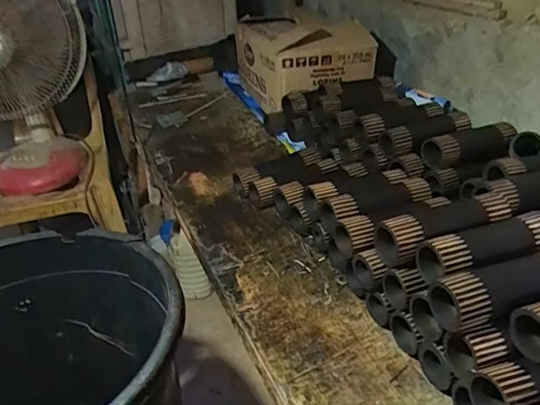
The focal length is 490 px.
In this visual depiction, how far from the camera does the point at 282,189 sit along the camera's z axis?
85.2cm

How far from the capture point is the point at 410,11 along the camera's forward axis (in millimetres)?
1230

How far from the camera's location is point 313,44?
110.5cm

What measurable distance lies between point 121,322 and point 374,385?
55.6 centimetres

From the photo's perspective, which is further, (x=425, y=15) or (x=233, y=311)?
(x=425, y=15)

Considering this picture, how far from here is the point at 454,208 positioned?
24.17 inches

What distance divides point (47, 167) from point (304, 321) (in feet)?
2.879

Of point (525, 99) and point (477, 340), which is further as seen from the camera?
point (525, 99)

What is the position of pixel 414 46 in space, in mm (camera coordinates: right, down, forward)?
(363, -393, 1219)

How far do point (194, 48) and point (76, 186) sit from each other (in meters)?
0.588

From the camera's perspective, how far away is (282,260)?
762 mm

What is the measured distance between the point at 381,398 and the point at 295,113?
699mm

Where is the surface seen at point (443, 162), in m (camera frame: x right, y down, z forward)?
(0.286, -0.066, 0.796)

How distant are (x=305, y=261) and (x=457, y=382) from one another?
301 mm

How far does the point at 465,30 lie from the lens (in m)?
1.077

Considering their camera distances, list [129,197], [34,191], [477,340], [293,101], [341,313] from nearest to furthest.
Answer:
[477,340] → [341,313] → [293,101] → [34,191] → [129,197]

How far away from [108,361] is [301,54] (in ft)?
2.518

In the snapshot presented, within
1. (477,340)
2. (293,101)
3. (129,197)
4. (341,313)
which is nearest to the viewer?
(477,340)

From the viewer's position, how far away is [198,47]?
1554 millimetres

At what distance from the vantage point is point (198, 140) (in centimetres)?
109.4

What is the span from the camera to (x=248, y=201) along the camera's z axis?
0.912m

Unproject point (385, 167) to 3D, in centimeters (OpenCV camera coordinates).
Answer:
(20.2, -6.2, 85.1)

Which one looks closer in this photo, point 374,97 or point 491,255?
point 491,255
